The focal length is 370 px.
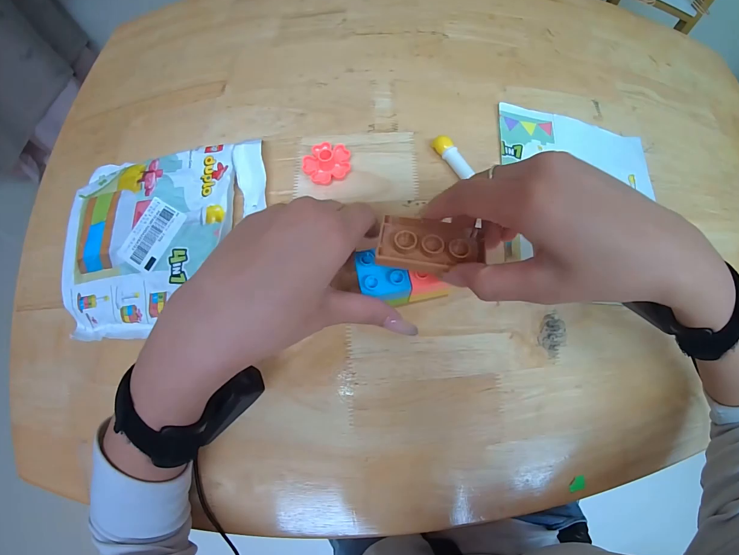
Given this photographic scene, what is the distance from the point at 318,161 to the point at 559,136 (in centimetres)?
23.8

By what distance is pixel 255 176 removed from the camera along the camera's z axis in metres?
0.300

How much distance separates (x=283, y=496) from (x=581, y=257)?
0.817 feet

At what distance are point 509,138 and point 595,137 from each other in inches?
4.13

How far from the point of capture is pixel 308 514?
0.229 metres

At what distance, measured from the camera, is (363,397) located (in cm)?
25.9

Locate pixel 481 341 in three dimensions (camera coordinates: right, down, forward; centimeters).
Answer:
(8.4, 4.8, 26.9)

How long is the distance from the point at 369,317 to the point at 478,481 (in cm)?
15.1

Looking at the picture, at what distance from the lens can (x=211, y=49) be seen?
0.374 m

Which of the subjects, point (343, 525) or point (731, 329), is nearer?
point (731, 329)

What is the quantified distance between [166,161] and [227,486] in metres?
0.277

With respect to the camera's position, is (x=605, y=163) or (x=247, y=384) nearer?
(x=247, y=384)

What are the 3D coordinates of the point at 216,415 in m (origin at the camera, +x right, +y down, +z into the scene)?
(-0.096, 0.082, 0.203)

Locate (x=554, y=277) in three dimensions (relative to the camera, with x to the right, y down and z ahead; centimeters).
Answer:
(8.5, -0.1, 15.5)

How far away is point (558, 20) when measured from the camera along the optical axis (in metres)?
0.387

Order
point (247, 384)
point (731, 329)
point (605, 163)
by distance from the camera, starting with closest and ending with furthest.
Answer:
1. point (731, 329)
2. point (247, 384)
3. point (605, 163)

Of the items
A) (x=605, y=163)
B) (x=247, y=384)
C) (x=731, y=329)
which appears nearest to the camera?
(x=731, y=329)

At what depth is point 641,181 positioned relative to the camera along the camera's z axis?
0.307 meters

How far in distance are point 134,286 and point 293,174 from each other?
163mm

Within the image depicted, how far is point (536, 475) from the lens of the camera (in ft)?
0.767

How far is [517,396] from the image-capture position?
0.255 meters

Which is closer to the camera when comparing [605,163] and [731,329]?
[731,329]

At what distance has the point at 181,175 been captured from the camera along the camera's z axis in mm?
287
